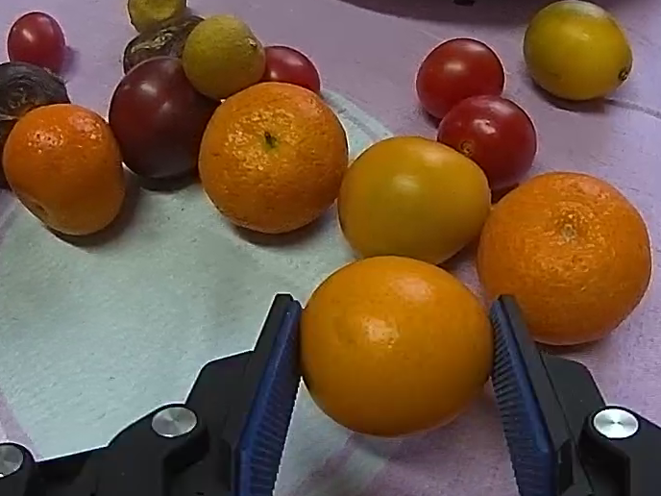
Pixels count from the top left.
<question>From the camera's view, which side of the round orange located at column 274, row 146 faces away from the yellow fruit located at column 577, row 51, right or left, so a sideways reach there won't hit the yellow fruit located at column 577, row 51?</question>
<answer>left</answer>
<question>If a line-scan sensor read this frame column by column starting from the right edge, which would it capture first, the yellow fruit located at column 577, row 51 or the round orange located at column 274, row 146?</question>
<answer>the yellow fruit</answer>
